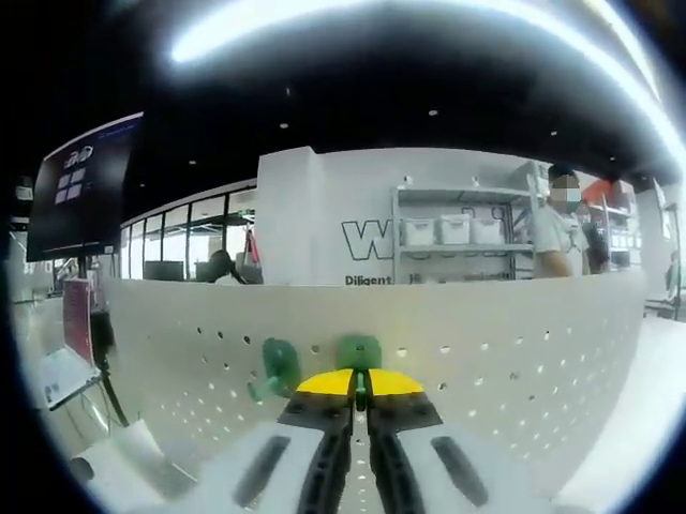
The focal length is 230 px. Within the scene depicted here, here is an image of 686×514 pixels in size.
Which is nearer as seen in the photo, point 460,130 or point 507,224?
point 460,130

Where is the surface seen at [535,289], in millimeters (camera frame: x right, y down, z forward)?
(112, 17, 109)

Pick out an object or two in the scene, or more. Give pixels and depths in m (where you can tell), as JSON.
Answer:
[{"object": "plate", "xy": [504, 353], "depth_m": 0.112}, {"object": "standing person", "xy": [557, 230]}, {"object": "dark screen", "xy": [80, 187]}]

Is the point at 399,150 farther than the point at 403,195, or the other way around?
the point at 399,150

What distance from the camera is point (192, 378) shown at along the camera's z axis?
5.79 inches

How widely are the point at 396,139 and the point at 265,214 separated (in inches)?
74.17

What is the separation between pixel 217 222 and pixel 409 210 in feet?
10.68

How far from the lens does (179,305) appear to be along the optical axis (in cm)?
14.5

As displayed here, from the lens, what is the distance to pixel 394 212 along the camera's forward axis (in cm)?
200.2

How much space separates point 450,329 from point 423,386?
0.130 feet

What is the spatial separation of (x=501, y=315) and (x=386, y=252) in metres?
2.44

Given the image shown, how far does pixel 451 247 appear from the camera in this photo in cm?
188.8

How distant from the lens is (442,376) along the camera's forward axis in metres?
0.12

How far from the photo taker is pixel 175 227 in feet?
11.89

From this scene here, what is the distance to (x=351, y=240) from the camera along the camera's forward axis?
8.493ft

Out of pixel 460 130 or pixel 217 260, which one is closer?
pixel 217 260

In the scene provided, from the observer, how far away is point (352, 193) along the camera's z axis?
8.492 ft

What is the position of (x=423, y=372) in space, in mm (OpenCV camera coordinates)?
(40, 65, 120)
